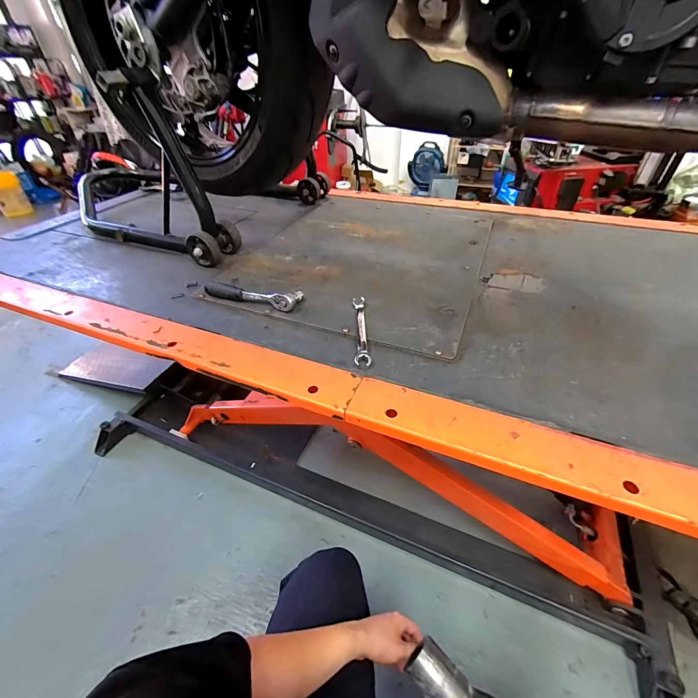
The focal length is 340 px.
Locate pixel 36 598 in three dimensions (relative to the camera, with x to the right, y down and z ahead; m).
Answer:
(-0.887, 0.708, 0.952)

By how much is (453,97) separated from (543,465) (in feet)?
1.563

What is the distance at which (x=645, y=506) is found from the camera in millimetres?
322

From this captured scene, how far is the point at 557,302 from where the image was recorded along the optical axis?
605 millimetres

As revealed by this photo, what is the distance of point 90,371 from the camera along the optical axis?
1.558m

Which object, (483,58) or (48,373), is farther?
(48,373)

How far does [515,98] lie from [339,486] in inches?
43.98

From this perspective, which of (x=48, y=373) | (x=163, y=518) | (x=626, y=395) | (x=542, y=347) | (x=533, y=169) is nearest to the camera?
(x=626, y=395)

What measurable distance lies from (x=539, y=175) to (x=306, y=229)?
6.508ft

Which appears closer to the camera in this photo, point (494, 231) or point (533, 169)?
point (494, 231)

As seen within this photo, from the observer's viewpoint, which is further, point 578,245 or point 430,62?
point 578,245

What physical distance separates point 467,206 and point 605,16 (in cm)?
66.6

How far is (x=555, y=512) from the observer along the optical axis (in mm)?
1026

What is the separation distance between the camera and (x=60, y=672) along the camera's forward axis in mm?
903

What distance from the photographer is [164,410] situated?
1.414 meters

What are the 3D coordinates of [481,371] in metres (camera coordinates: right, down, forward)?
(0.186, 0.032, 0.472)

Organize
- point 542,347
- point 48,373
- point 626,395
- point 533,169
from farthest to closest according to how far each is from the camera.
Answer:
point 533,169 > point 48,373 > point 542,347 > point 626,395

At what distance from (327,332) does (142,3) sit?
63.3cm

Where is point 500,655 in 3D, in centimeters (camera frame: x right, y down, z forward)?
(38.1, 77.2, 84.5)

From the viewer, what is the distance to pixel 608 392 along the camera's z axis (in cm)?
43.2

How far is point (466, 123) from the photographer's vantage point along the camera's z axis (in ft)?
1.533

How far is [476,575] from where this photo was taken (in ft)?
3.135

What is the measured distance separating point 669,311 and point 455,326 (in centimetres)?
37.9
